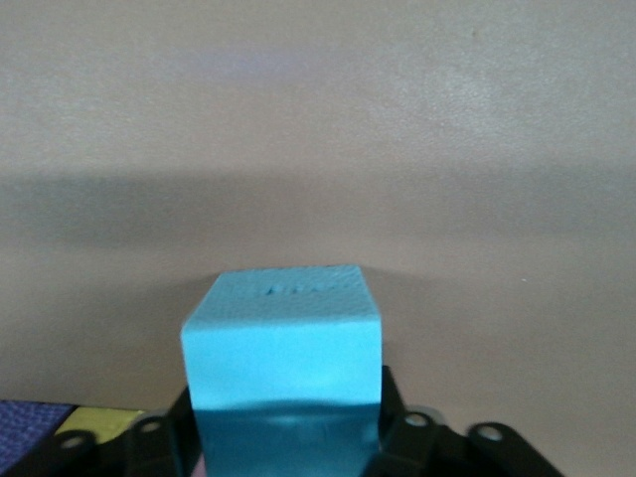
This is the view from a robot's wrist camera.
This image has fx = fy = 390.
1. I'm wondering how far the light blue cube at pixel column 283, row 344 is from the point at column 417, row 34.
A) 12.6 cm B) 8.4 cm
A
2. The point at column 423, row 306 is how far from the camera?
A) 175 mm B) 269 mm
A
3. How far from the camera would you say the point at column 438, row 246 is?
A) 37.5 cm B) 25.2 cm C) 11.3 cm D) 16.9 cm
D
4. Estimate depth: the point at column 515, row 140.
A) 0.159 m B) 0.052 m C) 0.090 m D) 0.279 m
A
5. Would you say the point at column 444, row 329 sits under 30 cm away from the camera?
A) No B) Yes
B
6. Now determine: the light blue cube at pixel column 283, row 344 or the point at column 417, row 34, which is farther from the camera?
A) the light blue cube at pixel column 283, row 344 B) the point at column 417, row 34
B
